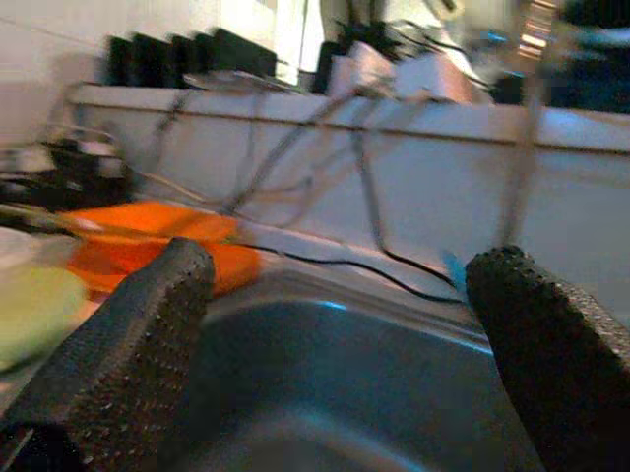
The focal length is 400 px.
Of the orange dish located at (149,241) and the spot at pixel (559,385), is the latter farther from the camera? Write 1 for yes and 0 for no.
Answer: 0
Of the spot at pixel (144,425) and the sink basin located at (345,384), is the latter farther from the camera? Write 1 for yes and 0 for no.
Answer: 1
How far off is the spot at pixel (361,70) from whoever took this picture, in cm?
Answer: 50.6 centimetres
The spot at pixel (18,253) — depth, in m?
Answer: 0.298 metres
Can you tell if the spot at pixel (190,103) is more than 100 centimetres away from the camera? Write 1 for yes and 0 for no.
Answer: 0
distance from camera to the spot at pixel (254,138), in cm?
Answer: 58.9 centimetres
